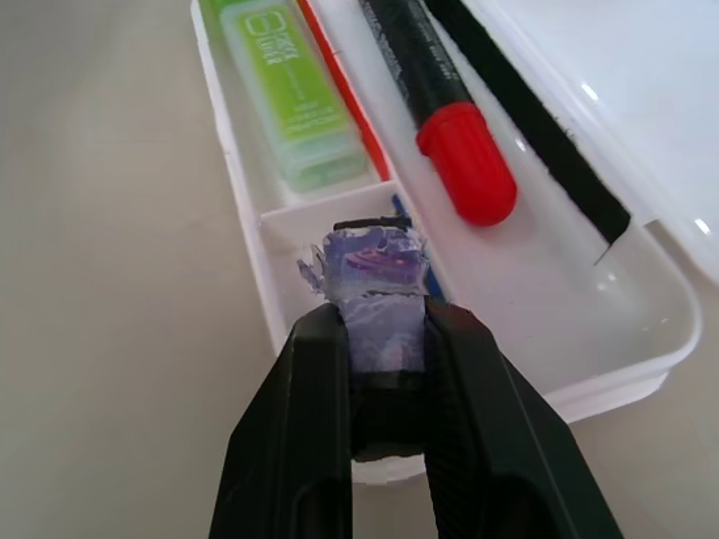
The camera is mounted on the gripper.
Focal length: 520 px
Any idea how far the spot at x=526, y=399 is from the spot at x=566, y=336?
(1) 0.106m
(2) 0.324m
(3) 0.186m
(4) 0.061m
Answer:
(4)
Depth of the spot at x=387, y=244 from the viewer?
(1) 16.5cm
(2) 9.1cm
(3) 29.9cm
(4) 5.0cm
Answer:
(2)
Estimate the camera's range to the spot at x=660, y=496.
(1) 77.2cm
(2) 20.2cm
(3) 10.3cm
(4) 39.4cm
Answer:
(3)
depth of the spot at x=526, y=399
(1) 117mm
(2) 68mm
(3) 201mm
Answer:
(2)
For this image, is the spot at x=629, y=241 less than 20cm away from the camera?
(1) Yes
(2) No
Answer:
(1)
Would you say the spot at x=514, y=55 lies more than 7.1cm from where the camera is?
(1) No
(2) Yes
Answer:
(2)
